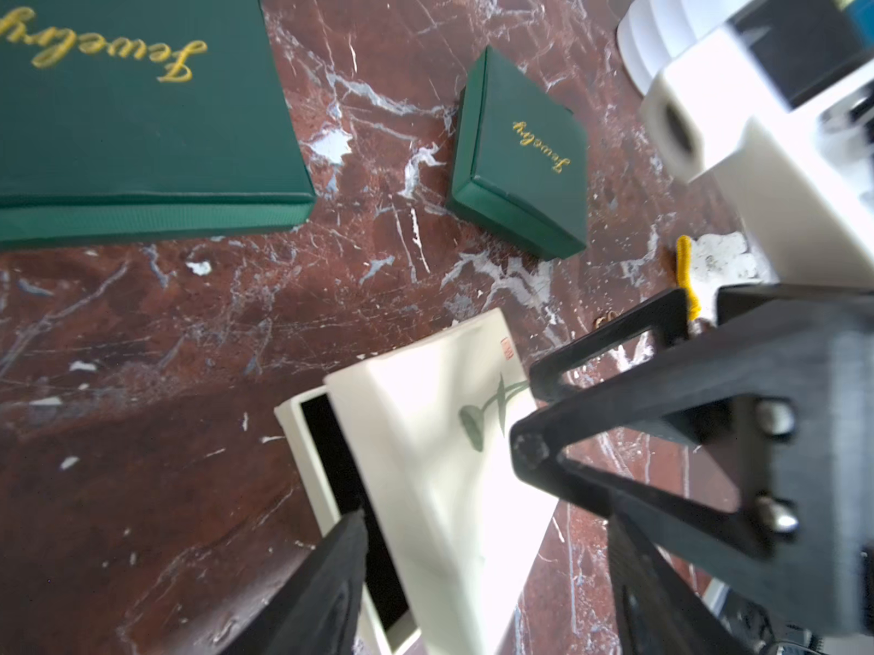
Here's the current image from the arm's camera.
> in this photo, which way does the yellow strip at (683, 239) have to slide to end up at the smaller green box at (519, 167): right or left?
left
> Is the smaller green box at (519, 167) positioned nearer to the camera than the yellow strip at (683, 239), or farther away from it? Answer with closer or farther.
closer
